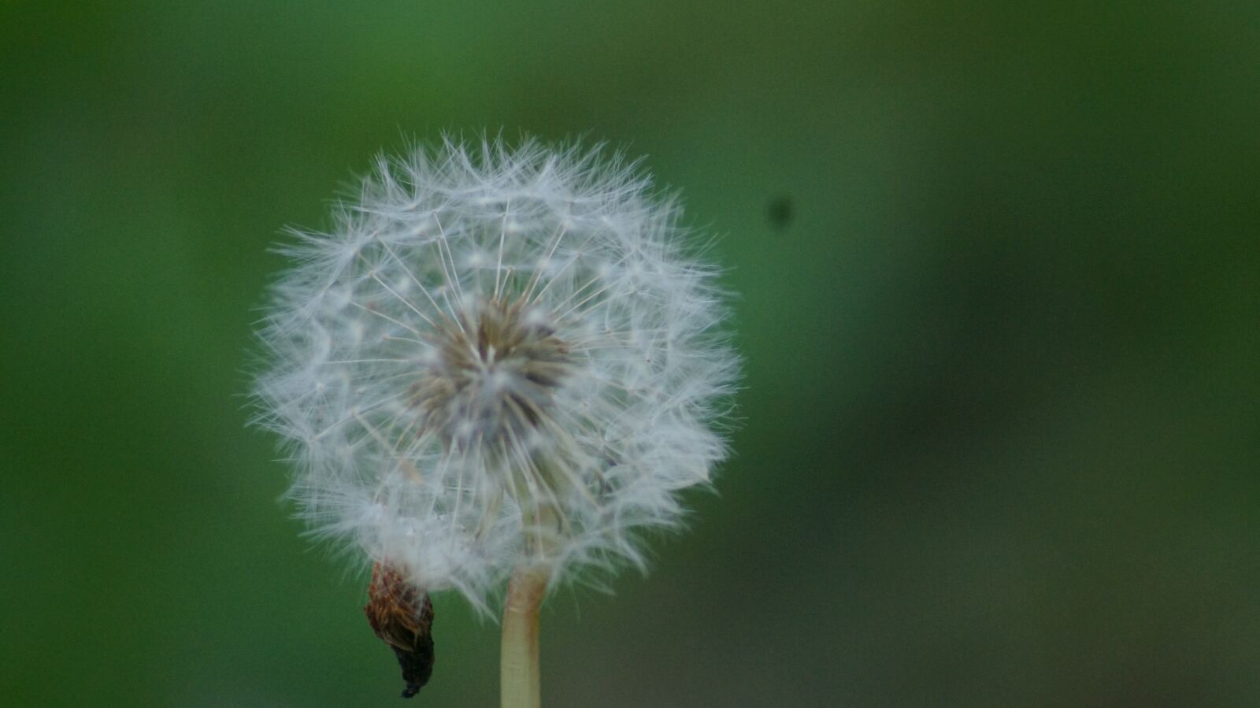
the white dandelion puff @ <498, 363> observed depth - 0.139 meters
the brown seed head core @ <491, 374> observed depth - 0.137 meters
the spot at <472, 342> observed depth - 0.140 meters
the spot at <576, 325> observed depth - 0.148 meters
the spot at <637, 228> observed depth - 0.159 meters
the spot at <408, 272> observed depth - 0.152 meters
